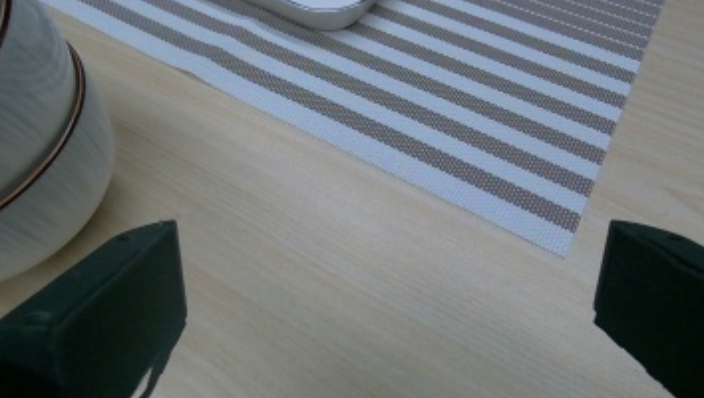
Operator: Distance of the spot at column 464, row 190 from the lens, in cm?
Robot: 21.0 centimetres
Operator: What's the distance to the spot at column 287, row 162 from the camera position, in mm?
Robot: 219 millimetres
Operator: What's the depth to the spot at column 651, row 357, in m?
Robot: 0.075 metres
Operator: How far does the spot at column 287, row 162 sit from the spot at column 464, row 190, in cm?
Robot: 8.9 centimetres
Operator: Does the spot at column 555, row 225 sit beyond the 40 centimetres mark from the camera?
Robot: No
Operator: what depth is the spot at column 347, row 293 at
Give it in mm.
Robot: 183 millimetres
